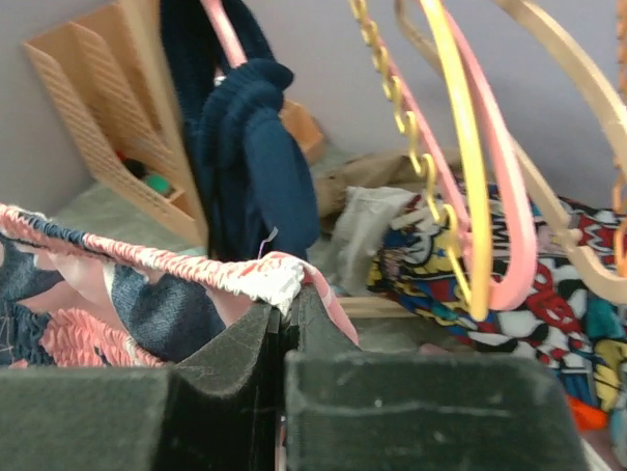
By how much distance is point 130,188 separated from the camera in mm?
790

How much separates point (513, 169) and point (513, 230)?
3.3 centimetres

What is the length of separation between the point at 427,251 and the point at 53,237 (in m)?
0.48

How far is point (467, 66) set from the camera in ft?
0.88

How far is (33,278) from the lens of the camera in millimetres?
200

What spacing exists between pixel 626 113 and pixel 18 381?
318 millimetres

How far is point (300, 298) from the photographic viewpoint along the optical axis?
12.3 centimetres

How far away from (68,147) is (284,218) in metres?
0.72

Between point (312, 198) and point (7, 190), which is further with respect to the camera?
point (7, 190)

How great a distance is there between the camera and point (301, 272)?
0.446ft

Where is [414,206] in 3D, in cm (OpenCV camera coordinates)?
(14.5, -4.1, 65.4)

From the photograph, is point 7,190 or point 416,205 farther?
point 7,190

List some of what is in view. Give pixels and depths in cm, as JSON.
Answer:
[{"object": "cartoon-print cloth", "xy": [578, 301], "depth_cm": 56.0}]

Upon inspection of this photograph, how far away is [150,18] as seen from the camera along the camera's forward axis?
326 mm

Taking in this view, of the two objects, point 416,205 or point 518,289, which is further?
point 416,205

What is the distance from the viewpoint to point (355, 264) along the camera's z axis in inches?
26.20

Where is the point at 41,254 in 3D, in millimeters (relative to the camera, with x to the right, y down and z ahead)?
(-120, 8, 197)

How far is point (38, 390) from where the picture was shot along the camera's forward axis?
0.03 m
